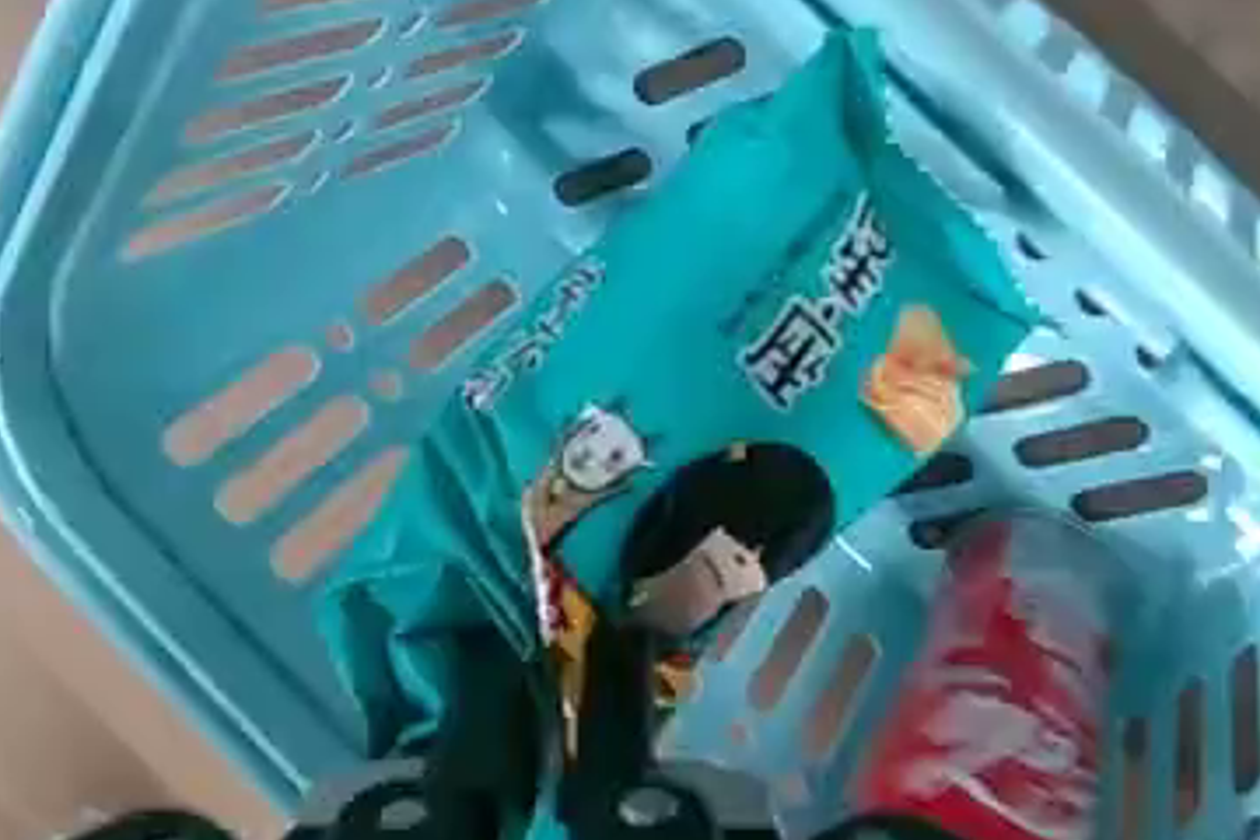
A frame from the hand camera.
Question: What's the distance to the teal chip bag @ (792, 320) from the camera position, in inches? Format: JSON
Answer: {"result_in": 6.0}

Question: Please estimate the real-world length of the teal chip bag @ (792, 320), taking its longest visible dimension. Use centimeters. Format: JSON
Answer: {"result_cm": 8.9}

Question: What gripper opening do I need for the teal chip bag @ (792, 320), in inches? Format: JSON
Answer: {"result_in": 1.7}

